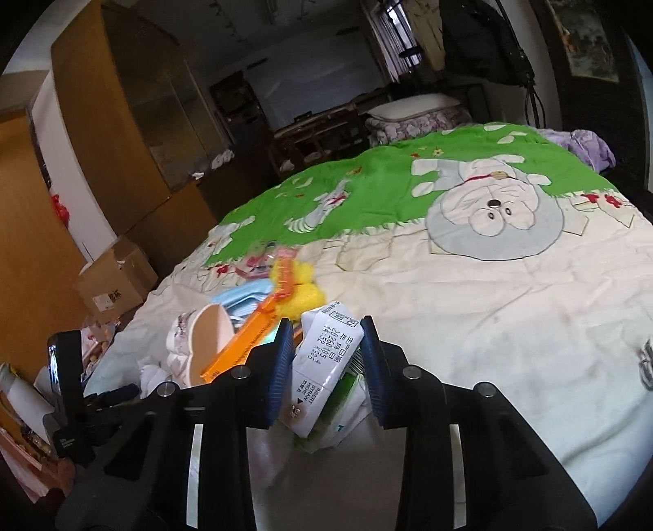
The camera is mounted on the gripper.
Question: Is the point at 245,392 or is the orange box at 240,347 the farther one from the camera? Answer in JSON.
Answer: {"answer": "orange box at 240,347"}

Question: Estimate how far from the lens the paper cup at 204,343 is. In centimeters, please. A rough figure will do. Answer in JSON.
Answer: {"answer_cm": 18}

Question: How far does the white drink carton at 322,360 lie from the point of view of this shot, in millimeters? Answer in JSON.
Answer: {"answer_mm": 110}

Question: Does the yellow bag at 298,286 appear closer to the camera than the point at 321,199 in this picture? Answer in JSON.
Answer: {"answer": true}

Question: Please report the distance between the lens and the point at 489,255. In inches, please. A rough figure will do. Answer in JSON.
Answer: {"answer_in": 7}

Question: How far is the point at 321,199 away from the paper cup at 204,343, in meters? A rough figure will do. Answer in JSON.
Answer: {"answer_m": 0.32}

